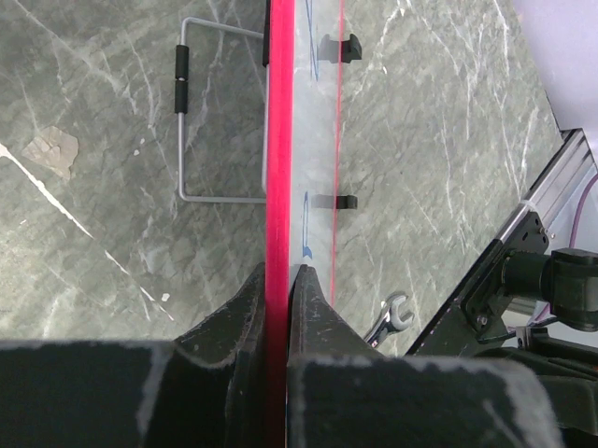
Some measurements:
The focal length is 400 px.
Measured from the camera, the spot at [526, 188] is 0.593 metres away.
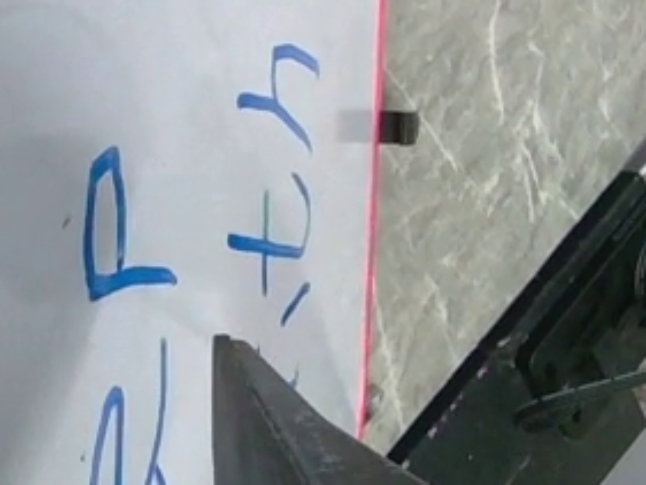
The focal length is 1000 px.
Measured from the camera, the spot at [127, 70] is 0.165 metres away.
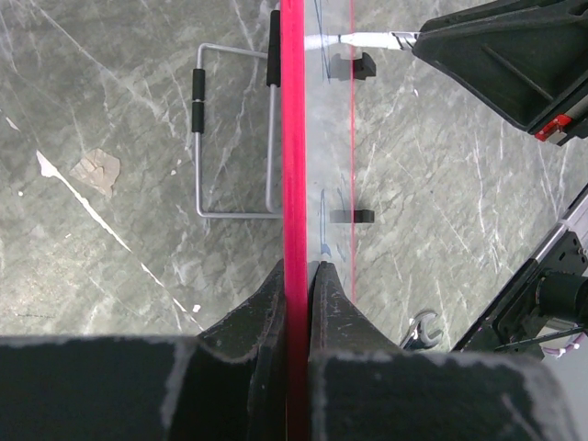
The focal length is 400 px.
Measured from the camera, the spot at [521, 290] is 0.511 metres away.
